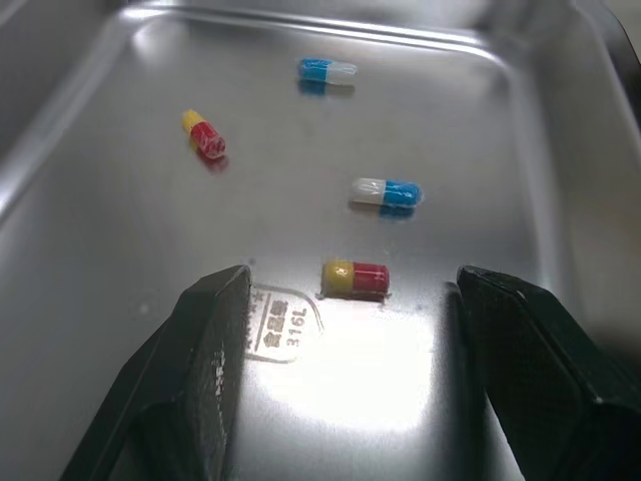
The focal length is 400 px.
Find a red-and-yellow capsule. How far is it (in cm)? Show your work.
Pixel: (355, 277)
Endpoints: (322, 278), (389, 283)
Size in pixels = sqrt((389 - 322)^2 + (283 - 278)^2) = 67 px
Physical size ≈ 1.7 cm
Distance from the camera = focal length * physical size / size in pixels = 400 * 1.7 / 67 = 10.1 cm
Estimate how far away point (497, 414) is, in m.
0.085
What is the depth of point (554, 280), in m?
0.106
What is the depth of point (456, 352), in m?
0.096
